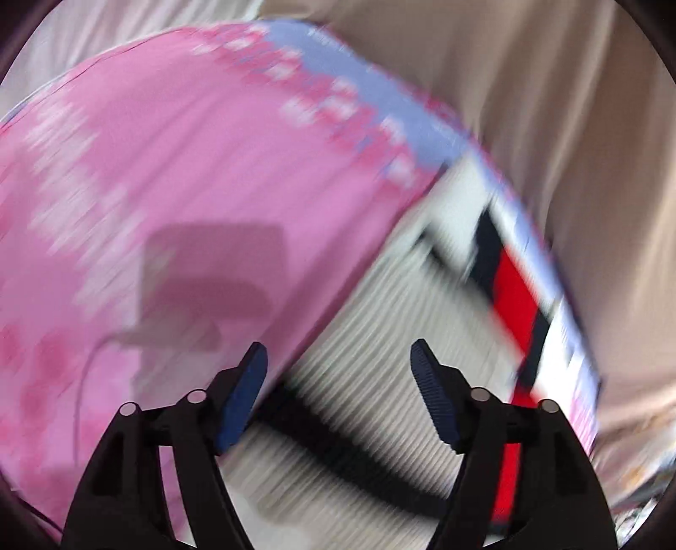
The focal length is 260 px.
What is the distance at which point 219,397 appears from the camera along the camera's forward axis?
0.07 metres

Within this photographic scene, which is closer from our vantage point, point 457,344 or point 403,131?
point 457,344

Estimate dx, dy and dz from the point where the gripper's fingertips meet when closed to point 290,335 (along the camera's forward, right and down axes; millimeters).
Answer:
(34, -30, 3)

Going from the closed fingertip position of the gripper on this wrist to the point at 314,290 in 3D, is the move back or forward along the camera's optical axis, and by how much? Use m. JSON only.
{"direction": "forward", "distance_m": 0.053}

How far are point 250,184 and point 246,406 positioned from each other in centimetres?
15.9

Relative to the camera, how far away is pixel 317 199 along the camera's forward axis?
212 millimetres

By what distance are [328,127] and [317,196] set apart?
102 mm

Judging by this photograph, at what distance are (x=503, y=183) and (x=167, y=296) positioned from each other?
0.64 metres

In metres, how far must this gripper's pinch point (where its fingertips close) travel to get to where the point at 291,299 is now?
0.06

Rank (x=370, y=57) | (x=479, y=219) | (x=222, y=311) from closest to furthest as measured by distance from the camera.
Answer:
(x=222, y=311) < (x=479, y=219) < (x=370, y=57)

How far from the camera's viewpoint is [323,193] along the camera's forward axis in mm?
216

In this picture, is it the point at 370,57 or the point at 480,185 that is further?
the point at 370,57

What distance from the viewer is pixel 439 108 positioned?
45.5cm

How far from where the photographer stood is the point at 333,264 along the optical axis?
0.20m

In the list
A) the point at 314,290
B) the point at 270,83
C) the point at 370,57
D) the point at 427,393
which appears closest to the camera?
the point at 427,393

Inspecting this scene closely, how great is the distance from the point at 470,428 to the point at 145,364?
0.16 metres

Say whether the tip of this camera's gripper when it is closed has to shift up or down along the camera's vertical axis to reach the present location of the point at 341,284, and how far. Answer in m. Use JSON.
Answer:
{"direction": "up", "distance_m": 0.030}

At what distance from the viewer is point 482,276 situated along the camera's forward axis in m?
0.25

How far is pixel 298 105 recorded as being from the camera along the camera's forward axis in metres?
0.24

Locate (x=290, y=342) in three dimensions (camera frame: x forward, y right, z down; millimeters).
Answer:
(163, -30, 42)

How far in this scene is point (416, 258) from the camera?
217mm

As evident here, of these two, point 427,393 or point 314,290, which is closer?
point 427,393

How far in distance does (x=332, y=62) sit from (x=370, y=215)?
1.047 ft

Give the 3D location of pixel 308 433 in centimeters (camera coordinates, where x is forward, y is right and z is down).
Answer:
(14.6, -1.8, 9.9)

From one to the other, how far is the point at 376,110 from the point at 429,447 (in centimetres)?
40.9

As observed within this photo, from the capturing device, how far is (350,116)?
0.914 feet

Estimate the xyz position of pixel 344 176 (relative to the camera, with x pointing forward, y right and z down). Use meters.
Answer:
(0.235, 0.007, -0.096)
